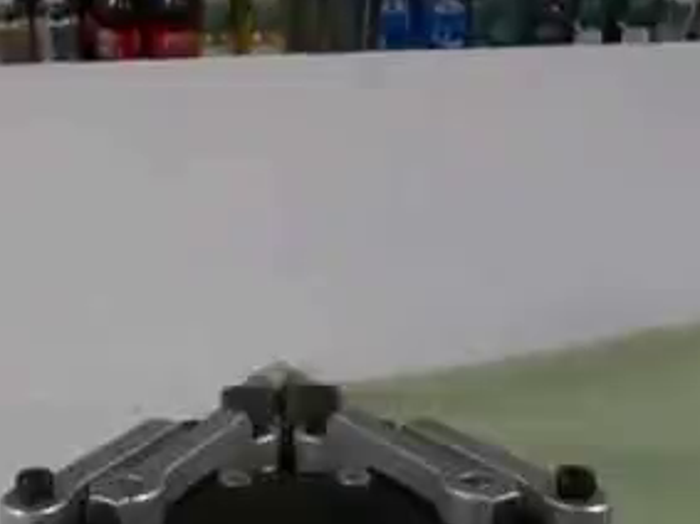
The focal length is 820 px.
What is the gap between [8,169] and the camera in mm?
316

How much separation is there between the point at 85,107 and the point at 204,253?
12.3cm

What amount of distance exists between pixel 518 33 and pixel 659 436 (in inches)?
41.76

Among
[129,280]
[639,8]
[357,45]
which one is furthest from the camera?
[639,8]

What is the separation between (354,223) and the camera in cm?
31.1

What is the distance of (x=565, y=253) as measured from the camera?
309 millimetres

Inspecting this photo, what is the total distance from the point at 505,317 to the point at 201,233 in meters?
0.11

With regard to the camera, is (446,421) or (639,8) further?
(639,8)

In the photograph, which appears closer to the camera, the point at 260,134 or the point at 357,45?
the point at 260,134

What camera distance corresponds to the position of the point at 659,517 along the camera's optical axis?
22.4cm

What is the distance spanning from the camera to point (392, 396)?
24.5cm

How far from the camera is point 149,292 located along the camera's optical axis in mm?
267

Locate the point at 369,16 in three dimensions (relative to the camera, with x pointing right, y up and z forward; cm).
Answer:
(2.4, 32.6, 107.3)

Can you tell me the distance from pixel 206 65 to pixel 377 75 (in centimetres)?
8.7

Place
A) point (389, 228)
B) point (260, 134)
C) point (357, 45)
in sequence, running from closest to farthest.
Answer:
1. point (389, 228)
2. point (260, 134)
3. point (357, 45)

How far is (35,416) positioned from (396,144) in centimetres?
19.8

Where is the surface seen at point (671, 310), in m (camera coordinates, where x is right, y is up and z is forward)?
(0.105, -0.015, 0.290)

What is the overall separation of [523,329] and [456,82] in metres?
0.18

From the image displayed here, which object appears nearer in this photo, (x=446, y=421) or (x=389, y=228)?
(x=446, y=421)

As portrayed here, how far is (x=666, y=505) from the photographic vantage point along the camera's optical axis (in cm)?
22.8

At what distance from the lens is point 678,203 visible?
0.34 m

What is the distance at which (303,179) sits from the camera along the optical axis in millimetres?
331

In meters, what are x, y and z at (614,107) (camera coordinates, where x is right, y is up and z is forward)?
(0.125, 0.075, 0.408)
